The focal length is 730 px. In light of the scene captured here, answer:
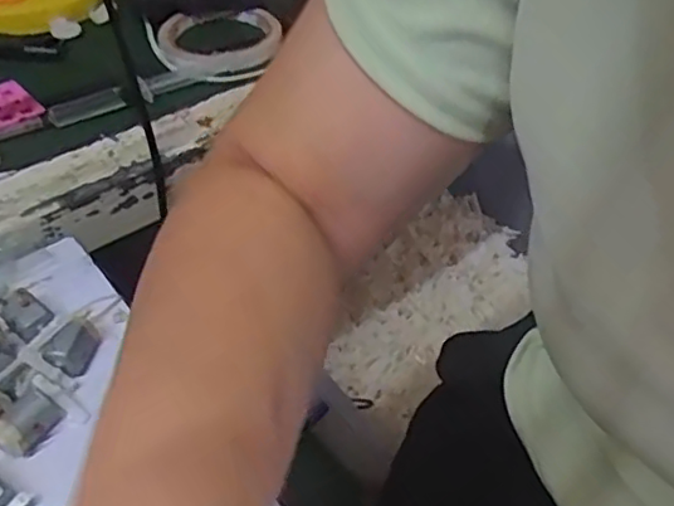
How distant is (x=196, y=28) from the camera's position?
2.026 feet

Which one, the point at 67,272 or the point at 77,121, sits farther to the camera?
the point at 77,121

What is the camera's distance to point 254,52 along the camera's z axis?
1.882ft

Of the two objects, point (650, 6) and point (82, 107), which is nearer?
point (650, 6)

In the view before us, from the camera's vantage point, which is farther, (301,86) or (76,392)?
(76,392)

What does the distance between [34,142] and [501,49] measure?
36.5 centimetres

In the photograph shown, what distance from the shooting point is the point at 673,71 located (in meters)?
0.208

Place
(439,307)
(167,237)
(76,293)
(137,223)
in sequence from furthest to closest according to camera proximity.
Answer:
(439,307)
(137,223)
(76,293)
(167,237)

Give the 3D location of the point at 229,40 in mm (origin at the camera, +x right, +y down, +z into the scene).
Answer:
(-89, -176, 603)

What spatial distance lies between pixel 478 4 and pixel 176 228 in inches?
5.44

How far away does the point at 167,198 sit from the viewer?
0.483 meters

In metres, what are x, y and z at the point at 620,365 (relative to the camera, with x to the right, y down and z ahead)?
(0.099, 0.039, 0.252)

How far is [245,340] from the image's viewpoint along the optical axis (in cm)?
24.5

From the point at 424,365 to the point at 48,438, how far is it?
0.713 m

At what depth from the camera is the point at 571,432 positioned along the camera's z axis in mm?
377

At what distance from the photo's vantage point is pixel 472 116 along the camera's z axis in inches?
10.91

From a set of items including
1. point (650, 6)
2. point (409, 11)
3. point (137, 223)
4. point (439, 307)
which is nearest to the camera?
point (650, 6)

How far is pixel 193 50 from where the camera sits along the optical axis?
1.887ft

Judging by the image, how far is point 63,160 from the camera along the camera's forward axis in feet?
1.510

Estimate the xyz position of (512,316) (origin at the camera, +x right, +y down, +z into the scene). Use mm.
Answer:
(259, 94, 1071)

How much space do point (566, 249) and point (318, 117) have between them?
0.376ft

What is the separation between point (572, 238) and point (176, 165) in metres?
0.299

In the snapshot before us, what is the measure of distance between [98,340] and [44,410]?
0.170 ft
